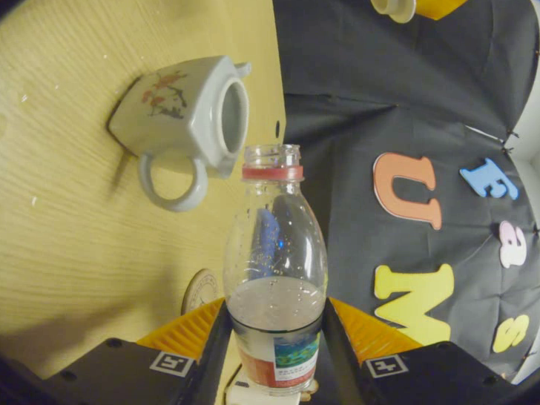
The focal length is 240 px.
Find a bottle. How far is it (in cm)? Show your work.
Position in the image: (274, 257)
Edge pixels: (224, 270), (326, 270)
Apparent span = 326 - 224 = 102 px
Actual span ≈ 4.9 cm
Depth = focal length × actual span / apparent span = 240 × 4.9 / 102 = 11.5 cm
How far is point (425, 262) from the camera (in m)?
0.639
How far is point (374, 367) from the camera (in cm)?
6.2
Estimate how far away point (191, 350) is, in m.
0.079
